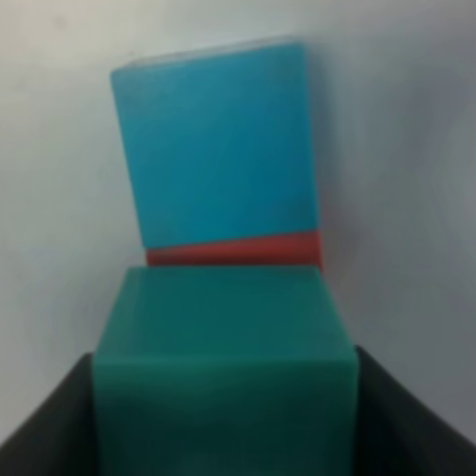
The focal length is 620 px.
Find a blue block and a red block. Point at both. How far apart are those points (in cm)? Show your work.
Blue block: pixel (214, 147), depth ~ 14.2 cm
Red block: pixel (235, 253), depth ~ 15.0 cm
Offset in the image plane ~ 2.5 cm
Depth offset = 15.0 - 14.2 = 0.8 cm
Straight-line distance = sqrt(offset in the image plane**2 + depth offset**2) = sqrt(2.5**2 + 0.8**2) = 2.6 cm
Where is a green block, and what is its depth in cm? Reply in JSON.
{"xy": [225, 364], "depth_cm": 11.3}
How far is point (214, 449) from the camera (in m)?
0.117
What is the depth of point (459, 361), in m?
0.186
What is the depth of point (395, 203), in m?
0.170
